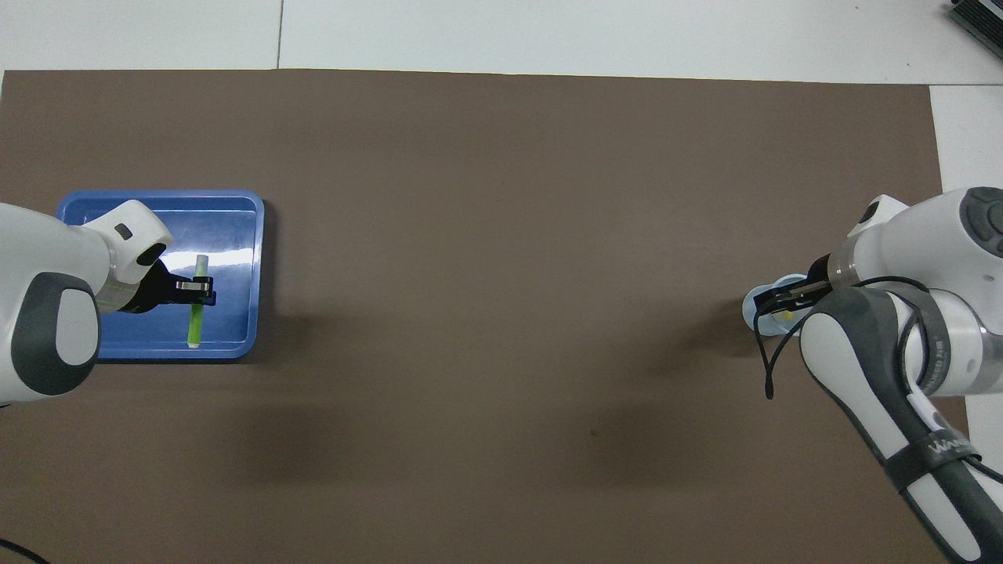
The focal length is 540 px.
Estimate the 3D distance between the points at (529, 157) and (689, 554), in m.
0.683
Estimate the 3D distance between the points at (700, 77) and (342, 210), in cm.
65.7
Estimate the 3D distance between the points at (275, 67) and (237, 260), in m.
0.342
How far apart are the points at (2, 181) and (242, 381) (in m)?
0.537
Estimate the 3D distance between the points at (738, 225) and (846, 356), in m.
0.481
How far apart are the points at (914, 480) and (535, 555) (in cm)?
56.0
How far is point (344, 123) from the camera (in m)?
0.924
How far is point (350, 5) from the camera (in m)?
0.952
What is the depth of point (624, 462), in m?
0.847
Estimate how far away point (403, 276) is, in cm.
88.3
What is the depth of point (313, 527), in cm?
82.0
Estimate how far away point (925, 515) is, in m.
0.402
